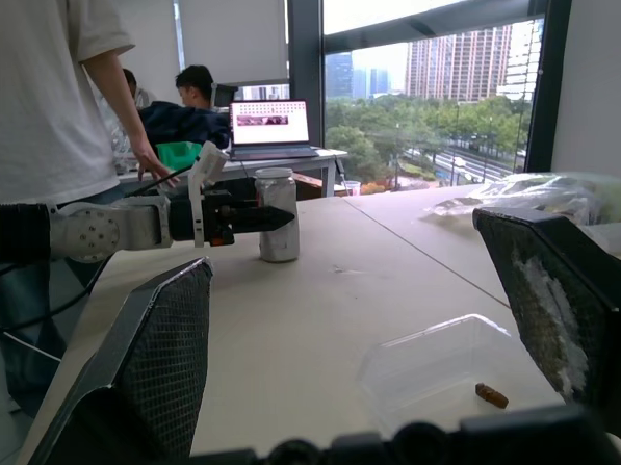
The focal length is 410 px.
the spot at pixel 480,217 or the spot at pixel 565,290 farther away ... The spot at pixel 480,217.
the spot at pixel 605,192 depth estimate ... 57.0cm.
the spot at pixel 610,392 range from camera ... 6.3cm.
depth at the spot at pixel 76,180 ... 86.3cm.
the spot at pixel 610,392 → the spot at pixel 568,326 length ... 1.1cm.
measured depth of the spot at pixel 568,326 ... 6.8cm.
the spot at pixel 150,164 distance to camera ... 93.3cm.
